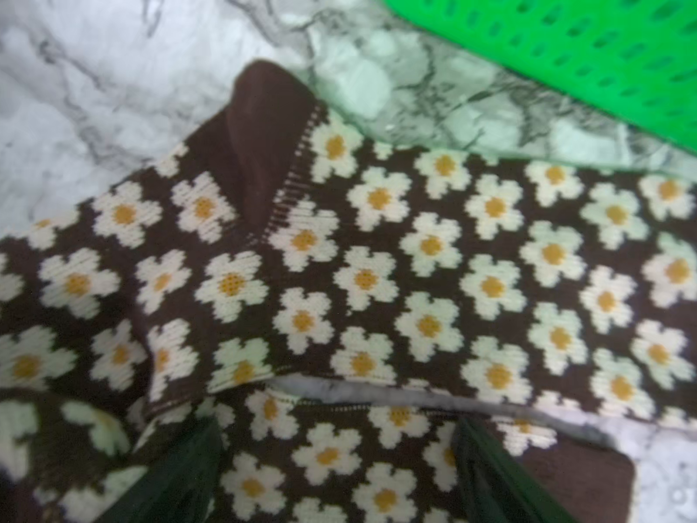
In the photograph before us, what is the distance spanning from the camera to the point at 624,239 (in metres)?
0.10

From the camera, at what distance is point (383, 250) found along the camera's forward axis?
3.72 inches

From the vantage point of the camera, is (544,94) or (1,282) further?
(544,94)

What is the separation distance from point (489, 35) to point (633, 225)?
0.242ft

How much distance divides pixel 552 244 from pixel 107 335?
0.14 meters

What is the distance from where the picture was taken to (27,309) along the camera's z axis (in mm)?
78

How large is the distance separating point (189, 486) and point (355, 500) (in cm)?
4.9

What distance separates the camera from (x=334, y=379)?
94mm

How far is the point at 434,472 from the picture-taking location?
0.09 meters

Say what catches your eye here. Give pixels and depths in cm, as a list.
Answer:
- flowered socks (400, 272): 9.4 cm

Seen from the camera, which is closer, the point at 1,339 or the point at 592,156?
the point at 1,339

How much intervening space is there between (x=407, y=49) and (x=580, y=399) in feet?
0.40

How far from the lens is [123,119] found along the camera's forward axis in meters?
0.10

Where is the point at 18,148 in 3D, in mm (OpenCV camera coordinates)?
(-113, -36, 93)

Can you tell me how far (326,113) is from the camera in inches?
3.73

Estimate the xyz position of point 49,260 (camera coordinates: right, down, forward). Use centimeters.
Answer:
(-8.9, 0.0, 8.1)

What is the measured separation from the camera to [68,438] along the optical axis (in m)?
0.07
